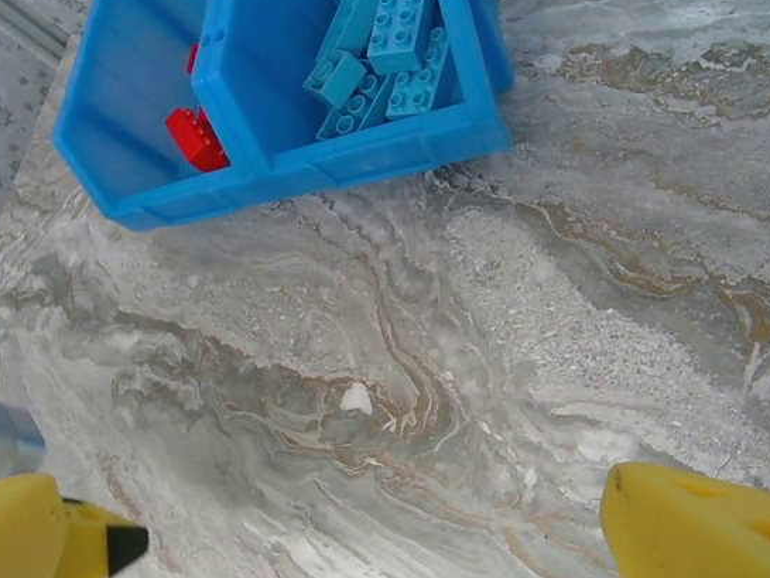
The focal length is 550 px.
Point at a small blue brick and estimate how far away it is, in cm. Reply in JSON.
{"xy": [404, 13], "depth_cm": 34.5}
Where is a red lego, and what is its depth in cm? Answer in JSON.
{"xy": [194, 136], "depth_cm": 44.1}
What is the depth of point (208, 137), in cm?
44.3
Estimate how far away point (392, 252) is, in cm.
34.8
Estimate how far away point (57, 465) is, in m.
0.449
